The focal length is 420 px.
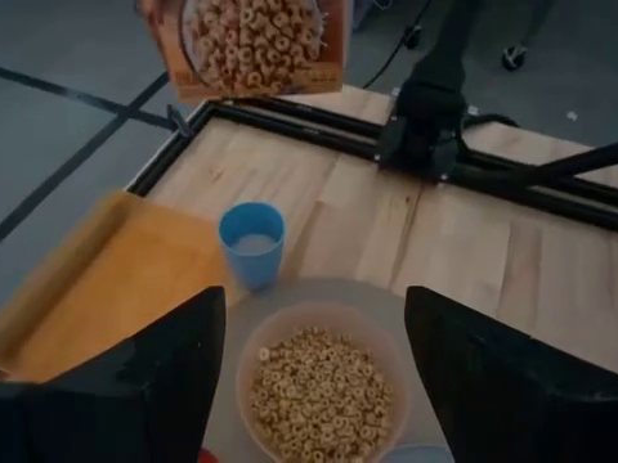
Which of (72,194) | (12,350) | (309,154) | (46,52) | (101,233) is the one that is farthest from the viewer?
(46,52)

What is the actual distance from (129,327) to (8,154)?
72.72 inches

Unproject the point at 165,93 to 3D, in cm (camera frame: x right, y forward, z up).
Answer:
(-77.2, 219.2, 74.2)

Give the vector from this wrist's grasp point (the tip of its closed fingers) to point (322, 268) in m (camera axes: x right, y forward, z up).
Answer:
(0.014, 0.463, -0.030)

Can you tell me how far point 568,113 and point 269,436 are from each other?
2445mm

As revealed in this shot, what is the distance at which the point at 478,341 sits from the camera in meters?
0.08

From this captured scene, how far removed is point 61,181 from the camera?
1.76 meters

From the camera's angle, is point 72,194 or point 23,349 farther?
point 72,194

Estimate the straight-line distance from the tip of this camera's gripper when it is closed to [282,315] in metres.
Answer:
0.36

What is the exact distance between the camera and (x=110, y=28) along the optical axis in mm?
2571

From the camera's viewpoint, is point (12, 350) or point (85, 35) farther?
point (85, 35)

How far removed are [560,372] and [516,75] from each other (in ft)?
9.16

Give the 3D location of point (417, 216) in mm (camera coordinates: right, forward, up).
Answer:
(162, 638, 22)

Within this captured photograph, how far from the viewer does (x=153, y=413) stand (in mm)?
60

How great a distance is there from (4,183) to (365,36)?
2.17 meters

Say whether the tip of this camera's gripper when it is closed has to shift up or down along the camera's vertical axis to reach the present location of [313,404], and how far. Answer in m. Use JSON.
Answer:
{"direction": "down", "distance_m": 0.149}

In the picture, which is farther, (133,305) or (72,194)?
(72,194)

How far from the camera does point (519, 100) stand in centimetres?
229.1

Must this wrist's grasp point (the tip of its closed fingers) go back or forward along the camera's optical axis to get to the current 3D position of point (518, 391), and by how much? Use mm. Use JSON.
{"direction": "back", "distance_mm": 44}

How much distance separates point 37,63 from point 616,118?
10.406ft

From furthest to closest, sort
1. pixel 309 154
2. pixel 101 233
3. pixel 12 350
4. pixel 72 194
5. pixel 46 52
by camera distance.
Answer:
pixel 46 52 → pixel 72 194 → pixel 309 154 → pixel 101 233 → pixel 12 350

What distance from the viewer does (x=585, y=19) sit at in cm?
285.9

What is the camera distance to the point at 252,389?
43.0 cm

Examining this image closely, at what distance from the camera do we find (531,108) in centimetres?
225.5

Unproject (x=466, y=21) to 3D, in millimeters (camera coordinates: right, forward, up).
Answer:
(217, 588, 291)

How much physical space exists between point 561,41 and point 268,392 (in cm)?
308.2

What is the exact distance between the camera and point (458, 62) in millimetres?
595
